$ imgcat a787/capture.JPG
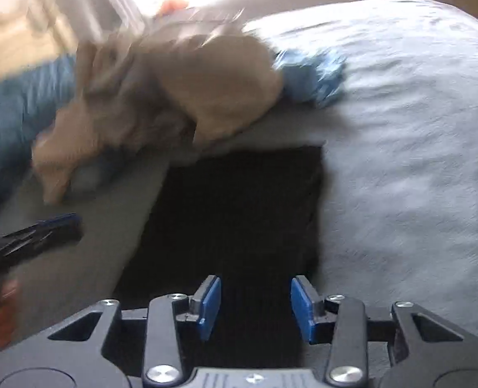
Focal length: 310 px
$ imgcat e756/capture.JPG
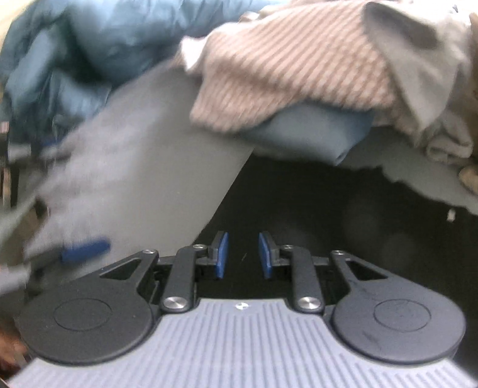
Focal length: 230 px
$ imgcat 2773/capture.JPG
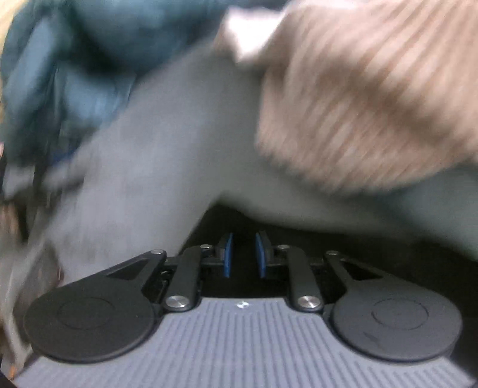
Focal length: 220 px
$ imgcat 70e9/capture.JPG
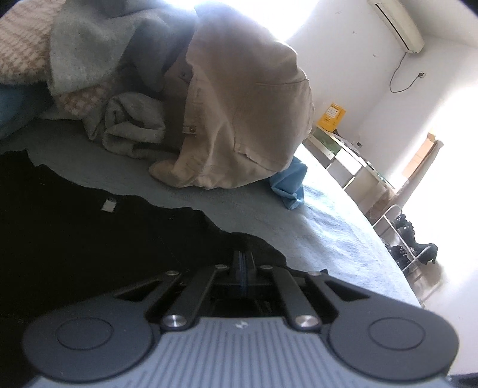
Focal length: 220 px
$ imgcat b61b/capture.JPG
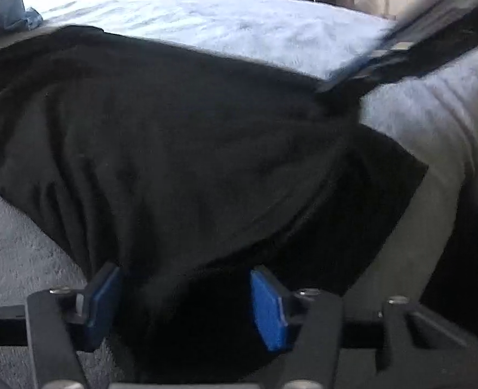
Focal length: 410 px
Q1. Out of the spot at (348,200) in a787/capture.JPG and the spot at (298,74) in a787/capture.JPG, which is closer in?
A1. The spot at (348,200) in a787/capture.JPG

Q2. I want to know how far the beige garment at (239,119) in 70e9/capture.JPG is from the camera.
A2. About 220 mm

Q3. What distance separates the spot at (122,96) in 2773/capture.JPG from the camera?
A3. About 360 mm

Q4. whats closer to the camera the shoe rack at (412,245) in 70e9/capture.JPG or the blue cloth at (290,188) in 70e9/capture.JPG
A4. The blue cloth

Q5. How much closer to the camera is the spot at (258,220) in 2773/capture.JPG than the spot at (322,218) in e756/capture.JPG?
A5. 31 mm

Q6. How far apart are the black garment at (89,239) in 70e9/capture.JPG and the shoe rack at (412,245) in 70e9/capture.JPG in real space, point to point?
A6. About 1689 mm

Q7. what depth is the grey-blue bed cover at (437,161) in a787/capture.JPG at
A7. About 314 mm

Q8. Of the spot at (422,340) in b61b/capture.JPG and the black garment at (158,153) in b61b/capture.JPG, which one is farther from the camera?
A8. The black garment at (158,153) in b61b/capture.JPG

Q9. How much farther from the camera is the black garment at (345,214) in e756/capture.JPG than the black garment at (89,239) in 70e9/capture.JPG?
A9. 54 mm

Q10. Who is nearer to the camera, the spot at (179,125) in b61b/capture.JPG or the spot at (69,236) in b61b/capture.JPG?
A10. The spot at (69,236) in b61b/capture.JPG

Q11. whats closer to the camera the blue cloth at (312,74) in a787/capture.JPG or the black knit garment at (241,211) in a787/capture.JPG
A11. The black knit garment

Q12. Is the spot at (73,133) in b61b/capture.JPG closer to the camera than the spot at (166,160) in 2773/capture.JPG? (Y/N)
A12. N

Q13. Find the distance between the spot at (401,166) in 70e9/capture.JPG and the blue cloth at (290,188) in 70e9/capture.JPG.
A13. About 1846 mm

